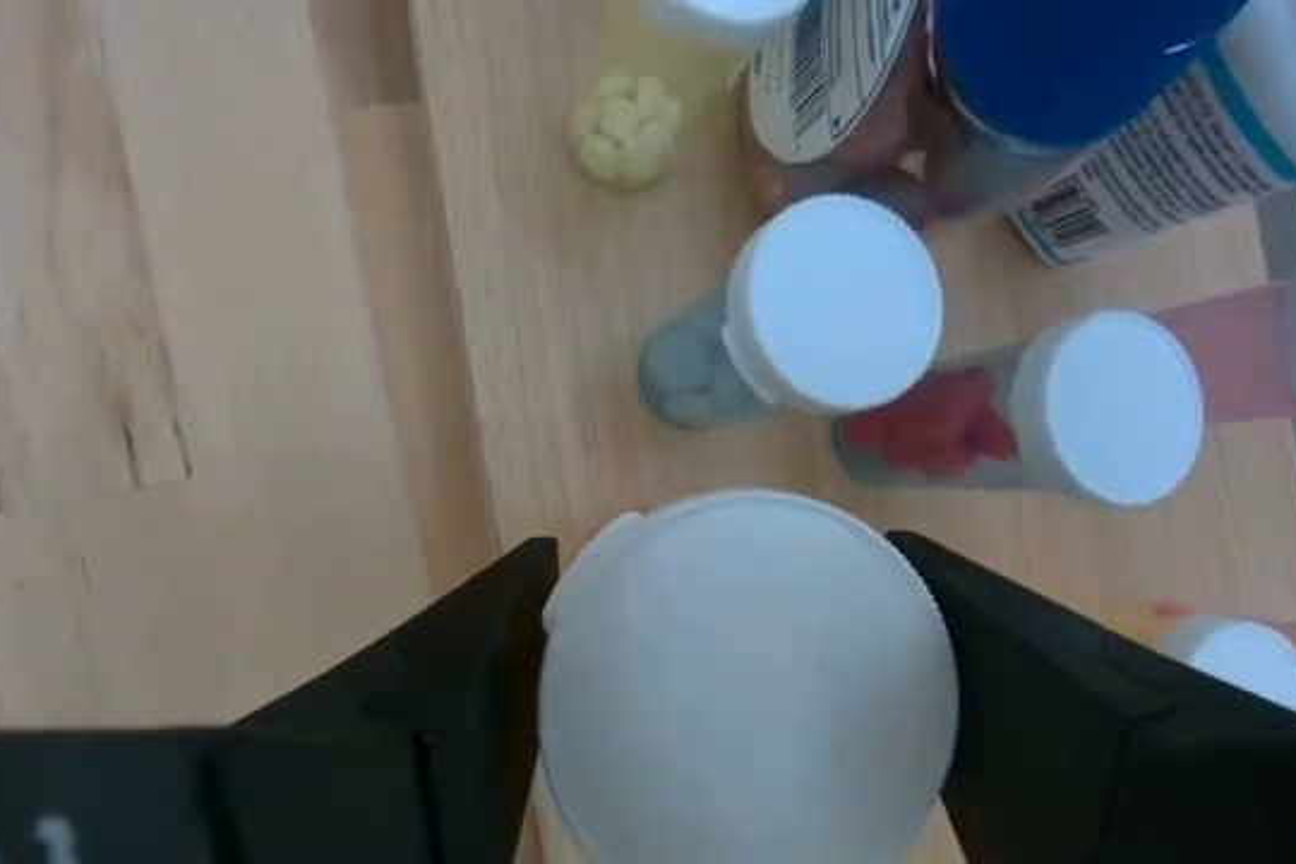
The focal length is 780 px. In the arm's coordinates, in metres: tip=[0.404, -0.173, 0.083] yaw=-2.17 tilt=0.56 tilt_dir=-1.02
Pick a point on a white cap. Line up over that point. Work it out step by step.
White cap: at (747, 711)
Going straight down, the gripper lands at: (724, 566)
Offset right in the picture ≈ -0.008 m (measured parallel to the ground, though from here the point appears right of the landing spot)
Offset up in the picture ≈ -0.014 m
Picture right, in the arm's axes = (cos(yaw), sin(yaw)) = (cos(-2.17), sin(-2.17)) = (-0.564, -0.826)
Picture up, in the arm's axes = (-sin(yaw), cos(yaw)) = (0.826, -0.564)
Move = offset right × picture right + offset up × picture up = -0.008 × (-0.564, -0.826) + (-0.014) × (0.826, -0.564) = (-0.007, 0.015) m
Target = tip + move = (0.404, -0.173) + (-0.007, 0.015) = (0.397, -0.158) m
Length of the move = √((-0.007)² + 0.015²) = 0.017 m
Lined up before moving (within 0.02 m)? 0.017 < 0.02, so yes
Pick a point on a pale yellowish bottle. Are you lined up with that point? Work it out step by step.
Pale yellowish bottle: at (642, 111)
Going straight down, the gripper lands at: (724, 566)
Offset right in the picture ≈ -0.006 m
Offset up in the picture ≈ 0.085 m
Picture right, in the arm's axes = (cos(yaw), sin(yaw)) = (cos(-2.17), sin(-2.17)) = (-0.564, -0.826)
Picture up, in the arm's axes = (-sin(yaw), cos(yaw)) = (0.826, -0.564)
Move = offset right × picture right + offset up × picture up = -0.006 × (-0.564, -0.826) + 0.085 × (0.826, -0.564) = (0.074, -0.043) m
Target = tip + move = (0.404, -0.173) + (0.074, -0.043) = (0.478, -0.216) m
Length of the move = √(0.074² + (-0.043)²) = 0.086 m
Lined up (within 0.02 m)? 0.086 ≥ 0.02, so no
